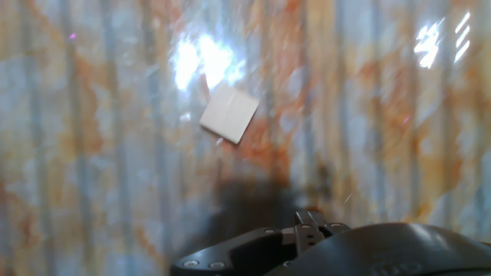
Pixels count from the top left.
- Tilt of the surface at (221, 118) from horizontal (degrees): 2 deg
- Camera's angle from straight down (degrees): 6 deg
